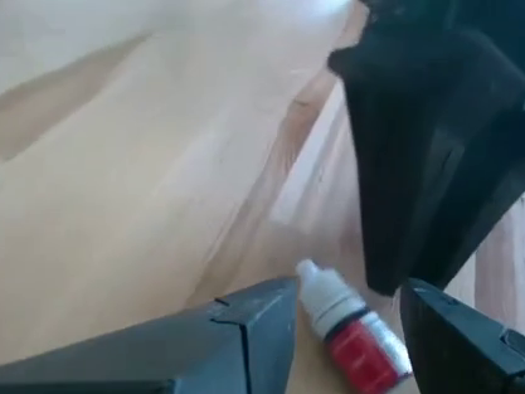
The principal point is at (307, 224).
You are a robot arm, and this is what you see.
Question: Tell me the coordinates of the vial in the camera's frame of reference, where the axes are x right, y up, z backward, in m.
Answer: (0.015, -0.036, -0.117)

